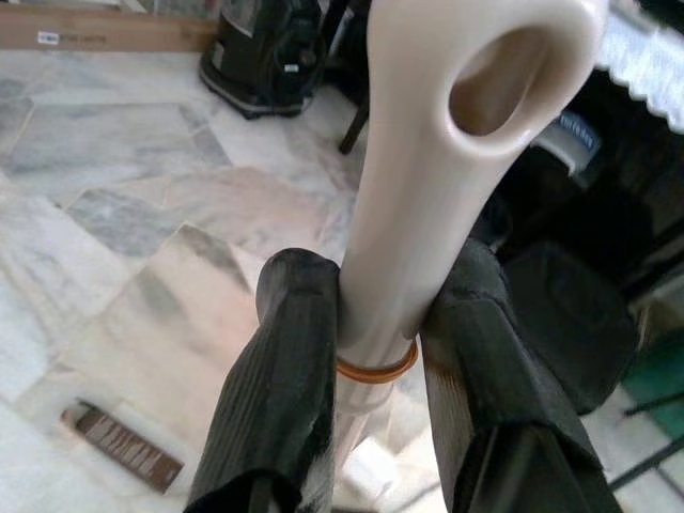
How far from the camera would you say the spot at (631, 84) is?
(A) 1631mm
(B) 1059mm
=> (B) 1059mm
Report the depth value at the spot at (22, 161).
(A) 122mm
(B) 244mm
(C) 487mm
(D) 973mm
=> (D) 973mm
i need the depth for the spot at (386, 483)
(A) 854mm
(B) 3130mm
(C) 1635mm
(D) 446mm
=> (A) 854mm
From this vantage point, how far off is the spot at (26, 133)?
(A) 1915mm
(B) 3575mm
(C) 6673mm
(D) 1026mm
=> (D) 1026mm
I want to know how far the spot at (125, 179) is from the camera.
(A) 2063mm
(B) 549mm
(C) 1065mm
=> (C) 1065mm
